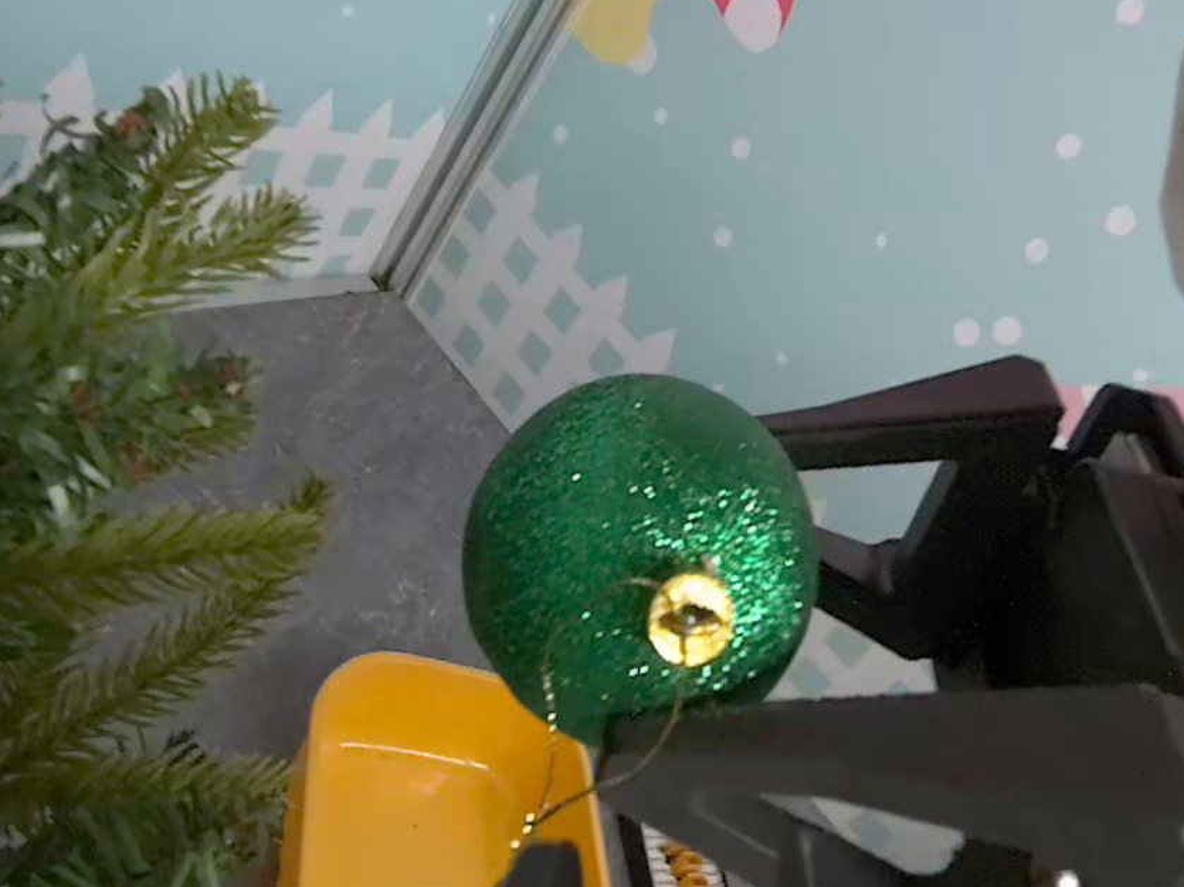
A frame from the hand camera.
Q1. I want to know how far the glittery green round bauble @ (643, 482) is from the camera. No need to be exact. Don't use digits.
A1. Five inches

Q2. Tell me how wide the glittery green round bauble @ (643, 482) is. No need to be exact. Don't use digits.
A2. Two inches

